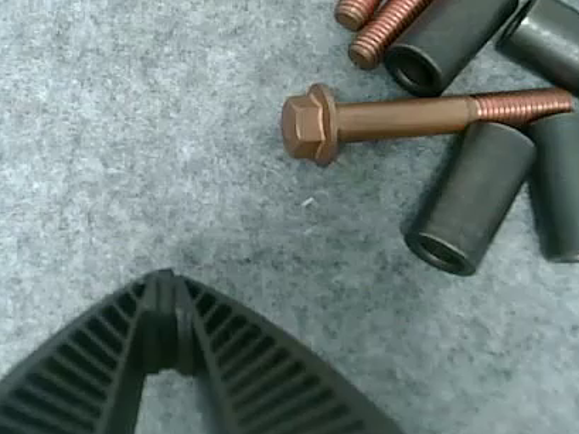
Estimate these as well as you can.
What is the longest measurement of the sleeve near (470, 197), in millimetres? 37
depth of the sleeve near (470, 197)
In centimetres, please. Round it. 15
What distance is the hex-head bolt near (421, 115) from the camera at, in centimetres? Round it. 16
